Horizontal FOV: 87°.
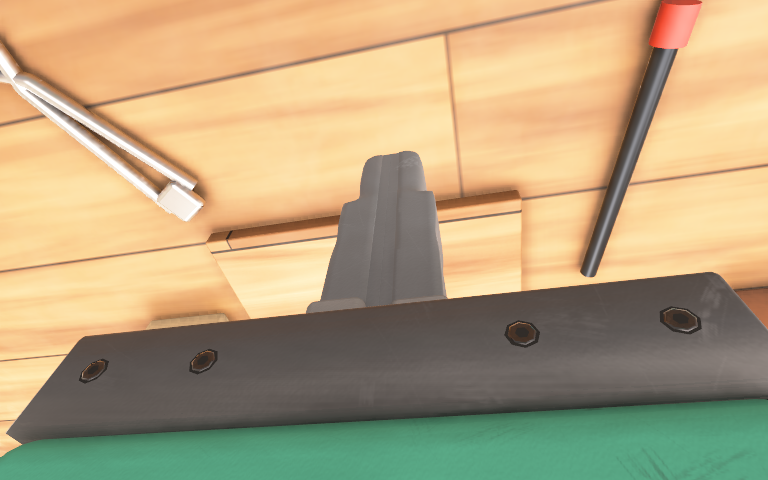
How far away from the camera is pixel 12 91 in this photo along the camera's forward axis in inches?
10.38

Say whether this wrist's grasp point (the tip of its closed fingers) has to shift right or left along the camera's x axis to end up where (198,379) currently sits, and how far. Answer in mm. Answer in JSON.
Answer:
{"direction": "left", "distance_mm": 34}

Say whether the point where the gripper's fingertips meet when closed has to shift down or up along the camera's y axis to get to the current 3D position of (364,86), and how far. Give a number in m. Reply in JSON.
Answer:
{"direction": "up", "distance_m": 0.071}

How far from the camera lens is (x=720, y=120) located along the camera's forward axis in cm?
25.3

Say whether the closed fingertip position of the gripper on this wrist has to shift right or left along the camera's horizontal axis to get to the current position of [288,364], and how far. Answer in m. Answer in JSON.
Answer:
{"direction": "left", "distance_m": 0.019}

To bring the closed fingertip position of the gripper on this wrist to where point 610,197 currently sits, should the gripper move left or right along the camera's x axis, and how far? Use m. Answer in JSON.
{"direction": "right", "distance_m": 0.150}

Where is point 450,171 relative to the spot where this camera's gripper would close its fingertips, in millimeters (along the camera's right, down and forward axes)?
(42, -25, 133)

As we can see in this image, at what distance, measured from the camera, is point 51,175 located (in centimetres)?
30.2

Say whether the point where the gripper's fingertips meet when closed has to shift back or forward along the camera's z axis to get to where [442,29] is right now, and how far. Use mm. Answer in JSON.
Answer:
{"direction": "forward", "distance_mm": 78}

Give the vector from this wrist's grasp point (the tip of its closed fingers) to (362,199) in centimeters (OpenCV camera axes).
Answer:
(-1.1, 1.1, -2.9)

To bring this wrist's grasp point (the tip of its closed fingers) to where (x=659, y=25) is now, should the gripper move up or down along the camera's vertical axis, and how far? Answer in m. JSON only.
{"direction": "up", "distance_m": 0.089}

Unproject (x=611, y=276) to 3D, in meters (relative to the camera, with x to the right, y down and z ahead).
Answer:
(0.188, 0.030, 0.337)

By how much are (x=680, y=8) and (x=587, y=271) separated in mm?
183

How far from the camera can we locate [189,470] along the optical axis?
5.2 centimetres

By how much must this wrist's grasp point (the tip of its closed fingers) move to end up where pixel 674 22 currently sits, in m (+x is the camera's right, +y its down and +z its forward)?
(0.143, -0.087, 0.056)

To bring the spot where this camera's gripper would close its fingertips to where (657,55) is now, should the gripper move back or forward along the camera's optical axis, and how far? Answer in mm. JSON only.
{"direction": "forward", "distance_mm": 70}

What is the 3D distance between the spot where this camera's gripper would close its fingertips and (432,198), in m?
0.038

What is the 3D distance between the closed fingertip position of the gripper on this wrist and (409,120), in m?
0.125
